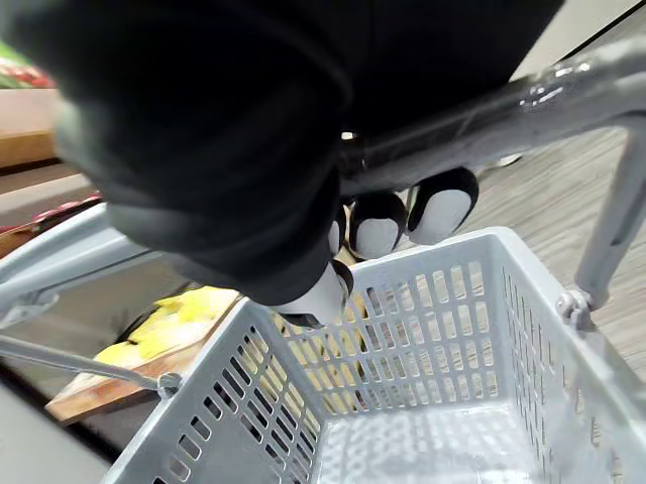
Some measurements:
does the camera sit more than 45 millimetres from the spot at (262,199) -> yes
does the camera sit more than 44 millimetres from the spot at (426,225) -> yes
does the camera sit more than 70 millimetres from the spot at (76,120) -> no
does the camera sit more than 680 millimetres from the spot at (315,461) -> no
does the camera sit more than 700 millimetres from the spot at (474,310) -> no
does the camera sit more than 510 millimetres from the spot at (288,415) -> no
